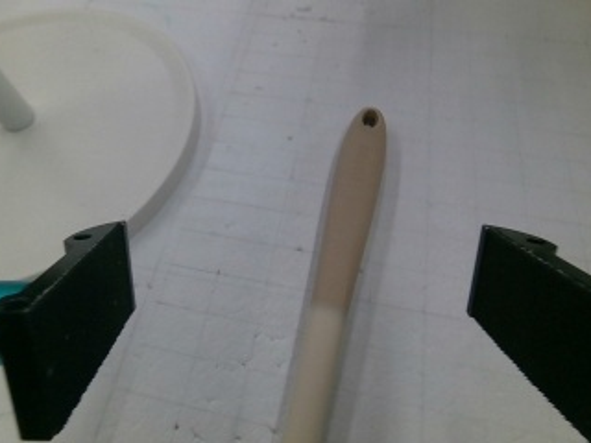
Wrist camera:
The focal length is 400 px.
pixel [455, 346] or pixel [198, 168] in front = pixel [455, 346]
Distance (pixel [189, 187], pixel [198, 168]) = 0.013 metres
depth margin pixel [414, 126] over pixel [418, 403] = 0.070 metres
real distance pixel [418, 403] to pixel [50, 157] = 0.216 metres
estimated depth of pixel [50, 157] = 0.207 metres
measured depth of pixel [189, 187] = 0.213 metres
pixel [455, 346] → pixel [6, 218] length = 0.220 metres
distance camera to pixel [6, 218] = 0.188 metres
